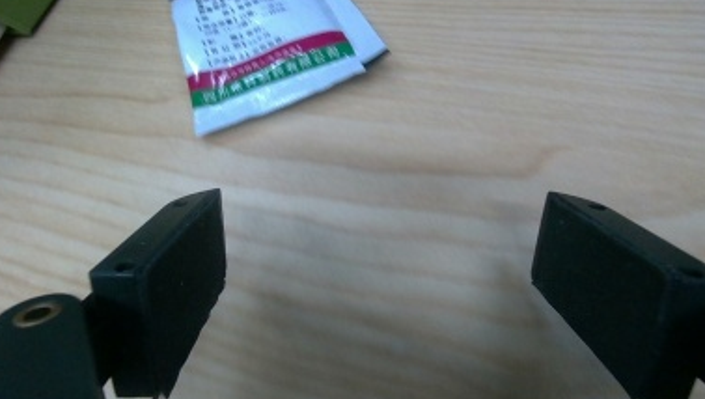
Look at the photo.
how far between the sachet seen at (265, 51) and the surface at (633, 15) The estimated distance from the surface at (633, 15) to the sachet seen at (265, 51) is 0.134m.
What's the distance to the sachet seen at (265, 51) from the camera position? The z-distance from the camera to the sachet seen at (265, 51) is 0.144m.
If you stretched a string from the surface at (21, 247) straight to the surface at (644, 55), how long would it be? The straight-line distance between the surface at (21, 247) and the surface at (644, 55) is 0.216m.
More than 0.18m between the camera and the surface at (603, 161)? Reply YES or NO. NO
